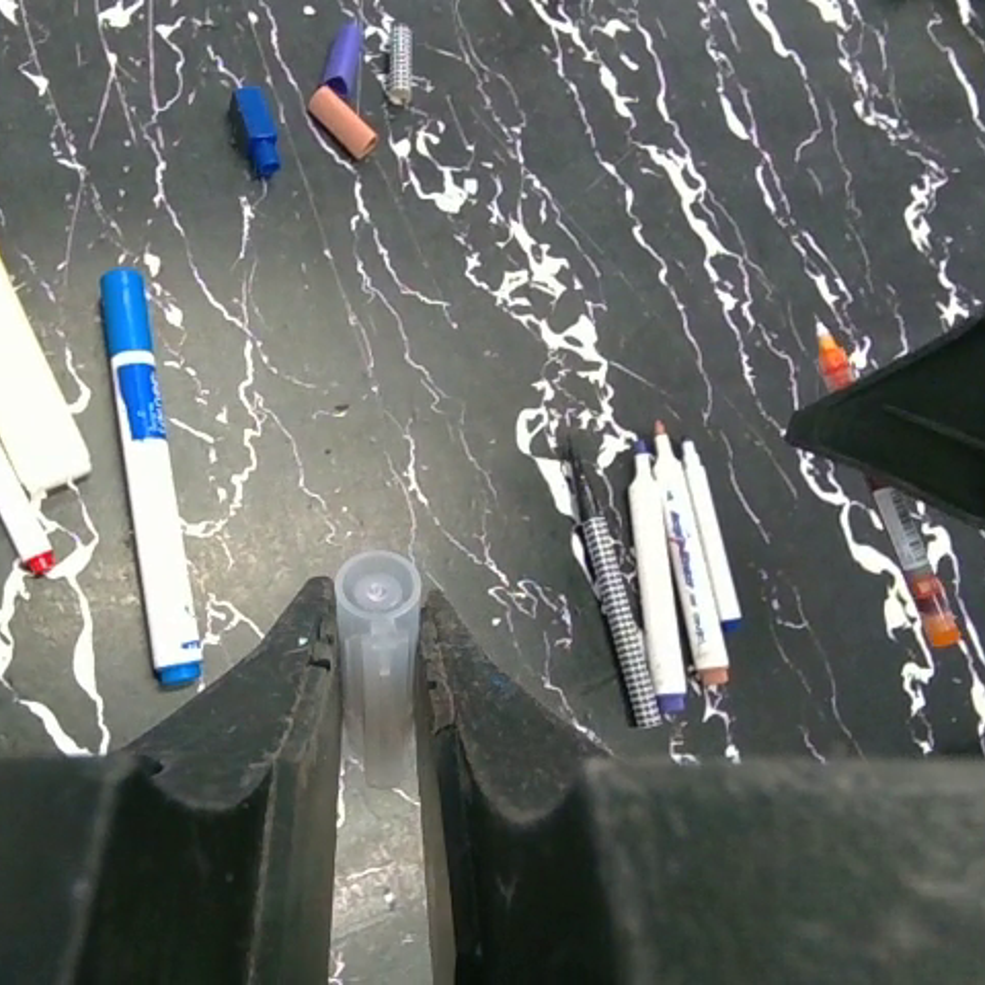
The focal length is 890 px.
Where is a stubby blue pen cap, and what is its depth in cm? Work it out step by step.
Position in the image: (247, 113)
Opposite edges: (242, 86), (268, 177)
Size in the image = sqrt((268 - 242)^2 + (177 - 86)^2) = 95 px
Real size ≈ 3.7 cm
Distance = focal length * real size / size in the image = 890 * 3.7 / 95 = 34.7 cm
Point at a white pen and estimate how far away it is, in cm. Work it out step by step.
Position in the image: (175, 637)
Opposite edges: (122, 270), (181, 685)
Size in the image = sqrt((181 - 122)^2 + (685 - 270)^2) = 419 px
Real size ≈ 14.3 cm
Distance = focal length * real size / size in the image = 890 * 14.3 / 419 = 30.4 cm
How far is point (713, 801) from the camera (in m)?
0.033
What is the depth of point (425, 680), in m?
0.103
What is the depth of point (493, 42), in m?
0.416
